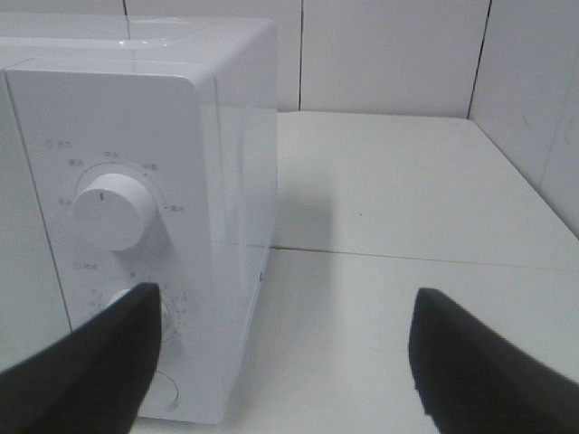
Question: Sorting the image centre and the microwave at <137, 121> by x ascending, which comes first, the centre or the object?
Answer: The object

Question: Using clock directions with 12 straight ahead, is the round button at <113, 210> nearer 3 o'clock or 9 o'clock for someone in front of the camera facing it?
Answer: 3 o'clock

